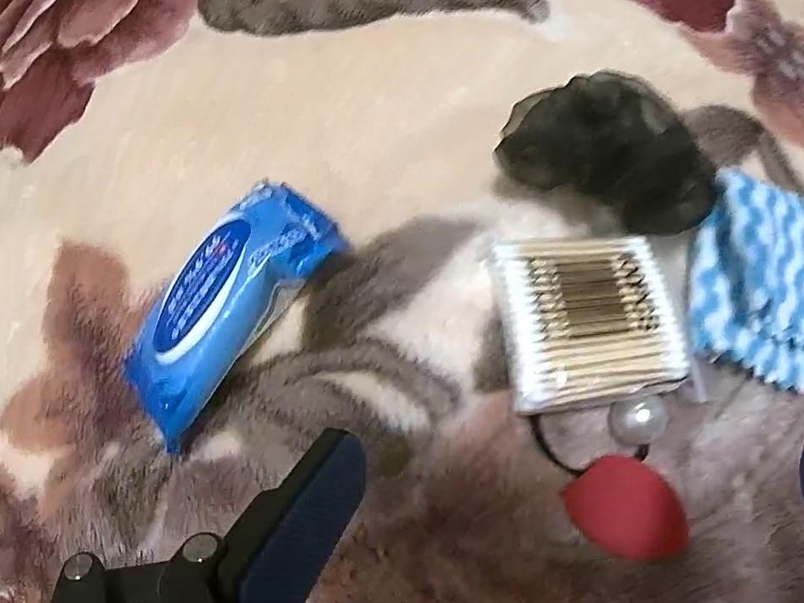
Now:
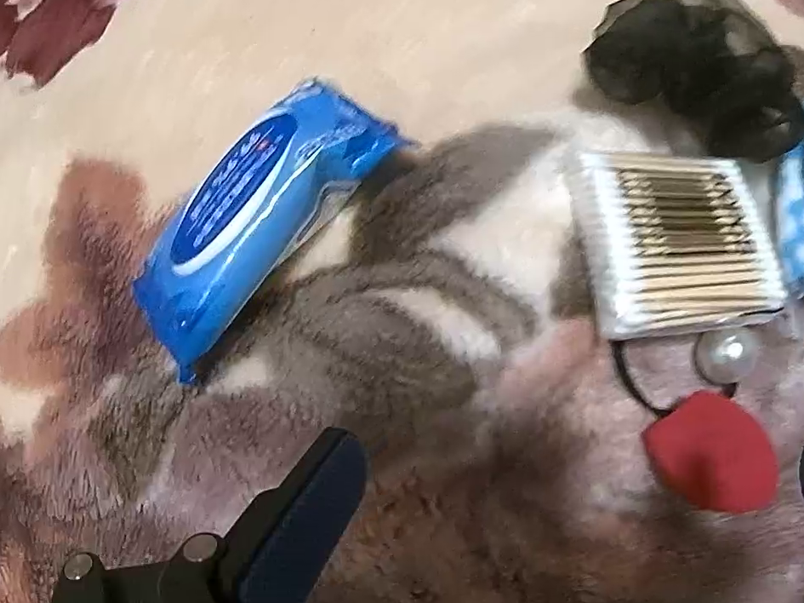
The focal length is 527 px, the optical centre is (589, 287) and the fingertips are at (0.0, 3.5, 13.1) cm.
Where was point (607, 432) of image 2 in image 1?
[529, 490]
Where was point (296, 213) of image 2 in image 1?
[254, 309]
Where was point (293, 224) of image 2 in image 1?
[252, 318]
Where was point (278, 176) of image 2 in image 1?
[236, 279]
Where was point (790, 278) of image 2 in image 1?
[696, 347]
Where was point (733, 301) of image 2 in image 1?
[635, 374]
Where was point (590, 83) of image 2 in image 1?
[507, 175]
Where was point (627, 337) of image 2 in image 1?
[536, 412]
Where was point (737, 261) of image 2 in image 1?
[639, 337]
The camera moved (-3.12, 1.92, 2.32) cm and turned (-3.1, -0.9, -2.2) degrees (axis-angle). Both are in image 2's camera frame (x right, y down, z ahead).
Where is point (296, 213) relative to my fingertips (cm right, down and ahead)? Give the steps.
Match in image 1: (254, 309)
Lens distortion: too large to triangulate
Depth by eye ~ 15.3 cm
Right of the camera ~ -9.6 cm
Down from the camera ~ -2.4 cm
From the fingertips = (right, down, depth) - fingertips = (-9.6, -2.4, 15.3) - (0.0, 3.5, 13.1) = (-9.6, -5.9, 2.2) cm
Would the fingertips close on that exact spot? no
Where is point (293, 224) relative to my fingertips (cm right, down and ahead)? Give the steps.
Match in image 1: (252, 318)
Lens distortion: too large to triangulate
Depth by eye ~ 15.3 cm
Right of the camera ~ -9.7 cm
Down from the camera ~ -2.1 cm
From the fingertips = (right, down, depth) - fingertips = (-9.7, -2.1, 15.3) - (0.0, 3.5, 13.1) = (-9.7, -5.6, 2.2) cm
Would the fingertips close on that exact spot? no
